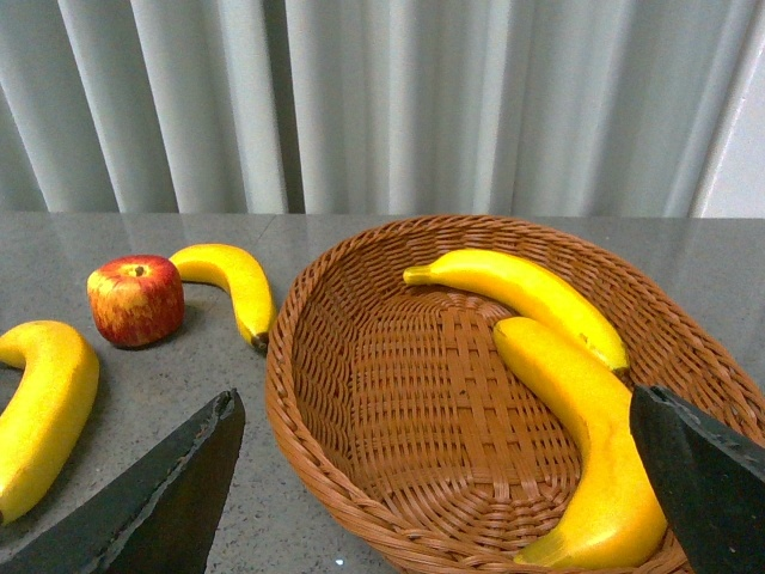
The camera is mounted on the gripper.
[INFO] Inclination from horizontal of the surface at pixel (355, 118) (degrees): 87 deg
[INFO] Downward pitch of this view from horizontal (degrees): 29 deg
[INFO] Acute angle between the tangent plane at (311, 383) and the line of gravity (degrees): 27 deg
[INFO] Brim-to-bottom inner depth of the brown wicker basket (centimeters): 5.9 cm
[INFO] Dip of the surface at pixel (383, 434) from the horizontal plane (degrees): 2 deg
